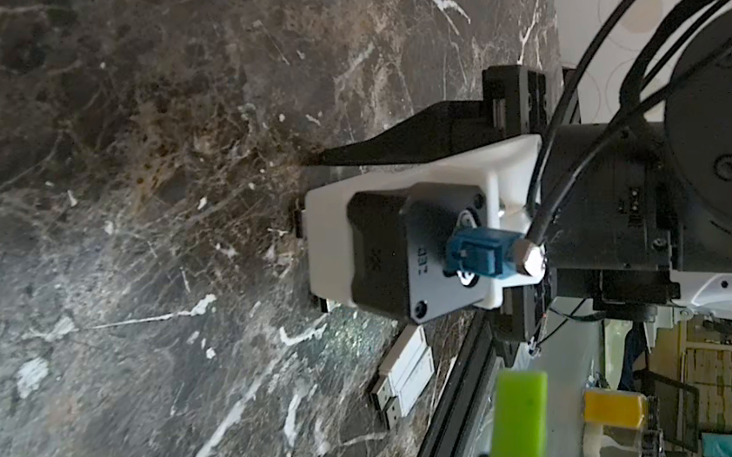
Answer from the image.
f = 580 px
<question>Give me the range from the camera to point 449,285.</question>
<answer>Approximately 6.1 in.</answer>
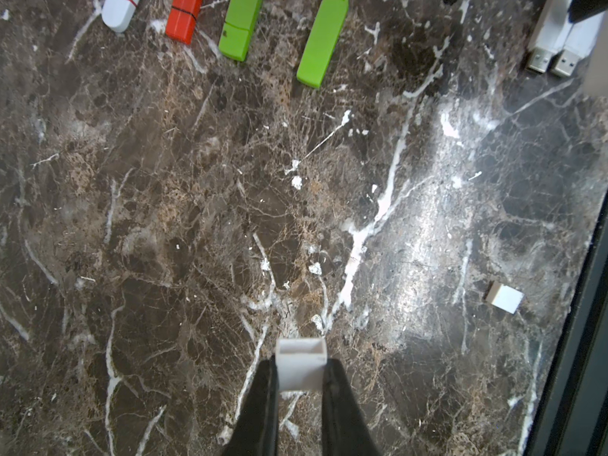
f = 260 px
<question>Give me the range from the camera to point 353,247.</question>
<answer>Approximately 7.7 in.</answer>
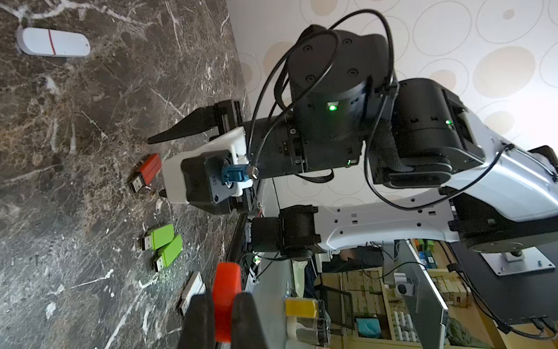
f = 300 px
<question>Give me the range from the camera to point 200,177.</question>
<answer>Approximately 7.9 in.</answer>
